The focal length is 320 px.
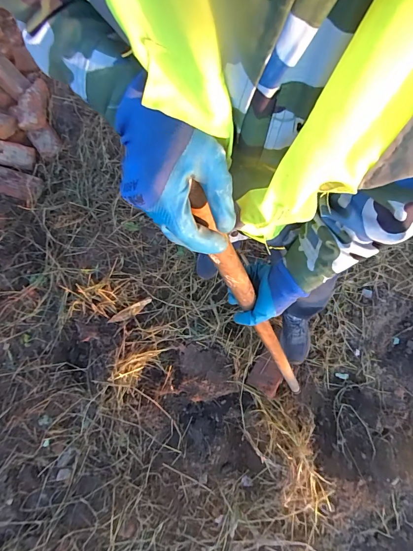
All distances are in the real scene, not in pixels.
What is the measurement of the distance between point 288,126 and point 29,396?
1404mm

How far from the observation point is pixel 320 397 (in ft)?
4.312

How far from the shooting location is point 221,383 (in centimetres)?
121.9

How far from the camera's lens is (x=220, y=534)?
1188mm

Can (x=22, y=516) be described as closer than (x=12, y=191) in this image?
Yes

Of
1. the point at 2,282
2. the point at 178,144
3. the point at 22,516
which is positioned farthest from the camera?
the point at 2,282

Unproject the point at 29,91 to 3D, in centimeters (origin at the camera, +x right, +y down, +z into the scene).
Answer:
(-84.2, -87.5, 153.7)

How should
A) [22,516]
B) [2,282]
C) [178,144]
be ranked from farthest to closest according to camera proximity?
[2,282] > [22,516] > [178,144]

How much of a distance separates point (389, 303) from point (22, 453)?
1532 mm

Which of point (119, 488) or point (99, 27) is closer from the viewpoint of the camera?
point (99, 27)

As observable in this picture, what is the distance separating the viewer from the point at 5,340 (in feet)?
4.300

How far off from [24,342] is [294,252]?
1.256 meters

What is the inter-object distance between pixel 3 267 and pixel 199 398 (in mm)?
1009

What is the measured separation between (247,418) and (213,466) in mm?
235

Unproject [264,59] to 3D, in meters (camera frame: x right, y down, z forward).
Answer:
(0.034, -0.125, 0.187)

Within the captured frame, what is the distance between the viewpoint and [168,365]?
4.140ft

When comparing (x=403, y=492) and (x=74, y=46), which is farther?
(x=403, y=492)

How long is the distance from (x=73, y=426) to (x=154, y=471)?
367 mm

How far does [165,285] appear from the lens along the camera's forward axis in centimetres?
131.0

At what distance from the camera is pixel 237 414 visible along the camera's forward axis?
1294 millimetres

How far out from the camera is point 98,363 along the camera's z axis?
1.282 meters

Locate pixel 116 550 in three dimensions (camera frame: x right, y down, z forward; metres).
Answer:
(-0.320, 0.979, 1.151)

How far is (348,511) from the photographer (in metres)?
1.190
